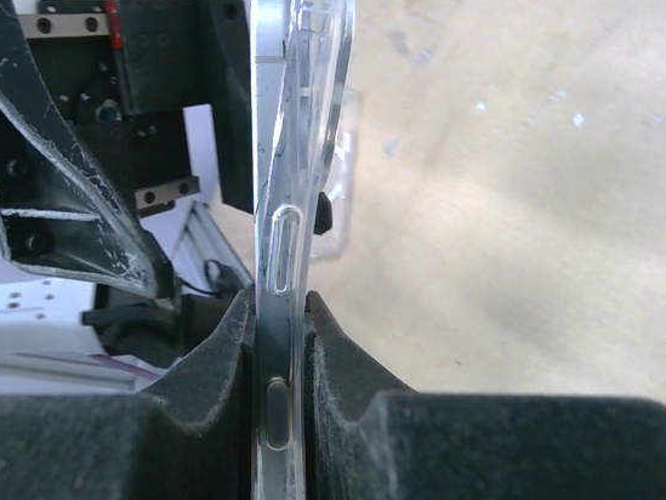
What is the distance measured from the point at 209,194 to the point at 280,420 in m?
0.664

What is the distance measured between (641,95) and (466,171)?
0.339 ft

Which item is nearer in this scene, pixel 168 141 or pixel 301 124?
pixel 301 124

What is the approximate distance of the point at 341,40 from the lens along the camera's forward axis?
10.6 centimetres

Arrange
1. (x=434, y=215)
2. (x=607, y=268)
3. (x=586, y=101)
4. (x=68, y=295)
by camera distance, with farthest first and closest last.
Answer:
(x=68, y=295) → (x=434, y=215) → (x=586, y=101) → (x=607, y=268)

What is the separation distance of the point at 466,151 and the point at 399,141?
7.0 cm

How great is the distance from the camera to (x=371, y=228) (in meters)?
0.403

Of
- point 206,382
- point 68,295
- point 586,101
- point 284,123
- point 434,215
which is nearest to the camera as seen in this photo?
point 206,382

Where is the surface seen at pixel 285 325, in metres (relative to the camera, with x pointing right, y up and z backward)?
(-0.010, -0.015, -0.106)

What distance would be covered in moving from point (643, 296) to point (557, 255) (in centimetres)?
4.6

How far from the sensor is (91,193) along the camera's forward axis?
171 millimetres

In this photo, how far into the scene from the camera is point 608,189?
0.847ft

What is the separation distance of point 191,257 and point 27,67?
559mm

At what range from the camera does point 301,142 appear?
10.5 centimetres

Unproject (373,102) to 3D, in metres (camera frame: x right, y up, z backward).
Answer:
(0.032, 0.122, -0.440)

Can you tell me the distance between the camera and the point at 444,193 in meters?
0.347

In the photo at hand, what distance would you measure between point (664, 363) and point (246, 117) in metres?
0.201

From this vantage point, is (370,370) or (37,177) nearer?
(370,370)

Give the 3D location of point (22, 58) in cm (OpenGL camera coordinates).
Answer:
(-10.6, 6.6, -17.0)

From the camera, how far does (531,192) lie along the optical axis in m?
0.294

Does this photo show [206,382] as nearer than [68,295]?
Yes

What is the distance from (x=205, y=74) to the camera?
0.807 ft

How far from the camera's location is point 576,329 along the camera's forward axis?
0.836ft
